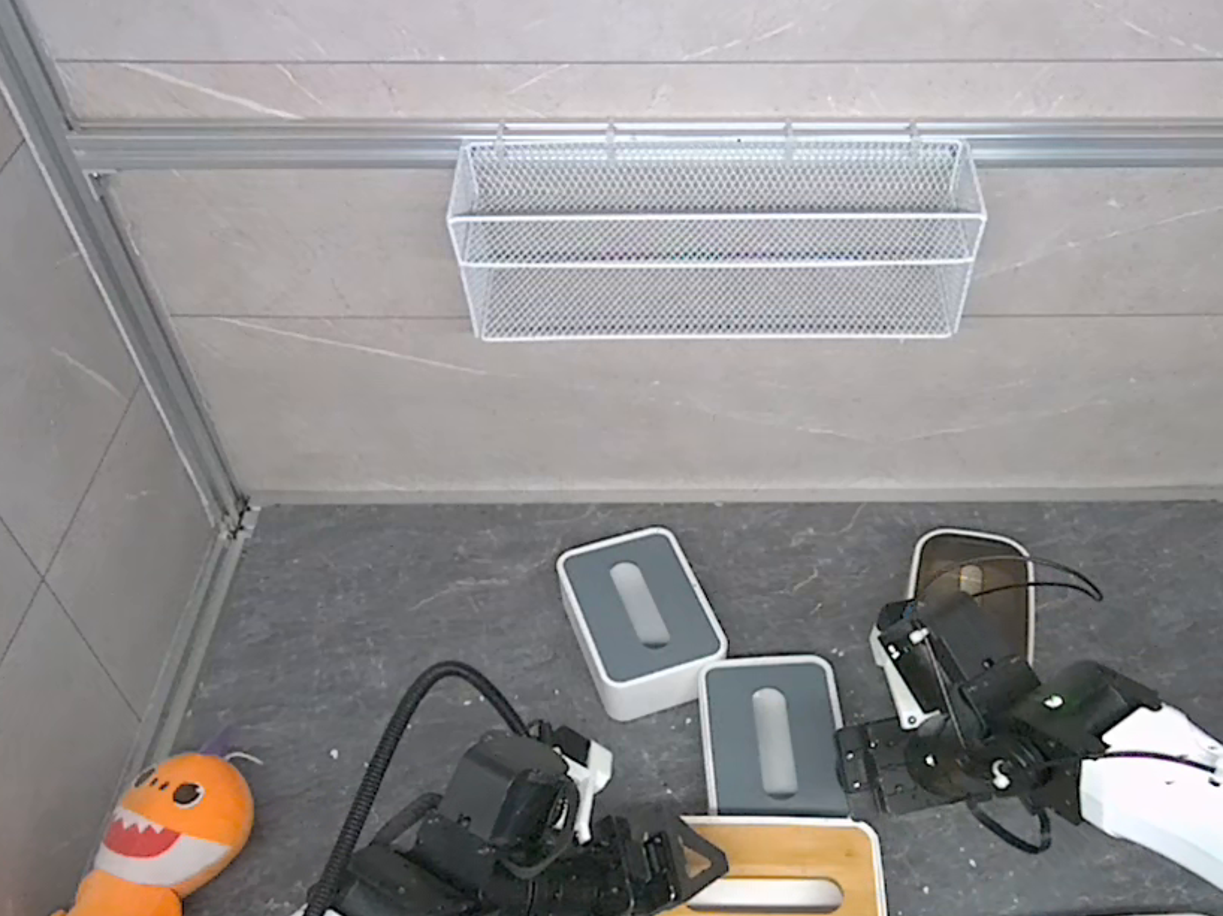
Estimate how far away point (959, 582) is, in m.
1.08
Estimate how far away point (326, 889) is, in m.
0.57
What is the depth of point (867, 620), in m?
1.13
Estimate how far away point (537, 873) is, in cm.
64.9
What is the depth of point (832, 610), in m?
1.14
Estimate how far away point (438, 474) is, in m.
1.24
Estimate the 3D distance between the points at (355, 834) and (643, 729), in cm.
47.3
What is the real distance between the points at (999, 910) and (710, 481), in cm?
57.7
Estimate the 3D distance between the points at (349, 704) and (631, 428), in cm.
41.5
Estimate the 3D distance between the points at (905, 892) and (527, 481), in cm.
63.1
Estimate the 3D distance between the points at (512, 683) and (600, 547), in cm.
16.4
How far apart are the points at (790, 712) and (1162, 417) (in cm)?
56.3
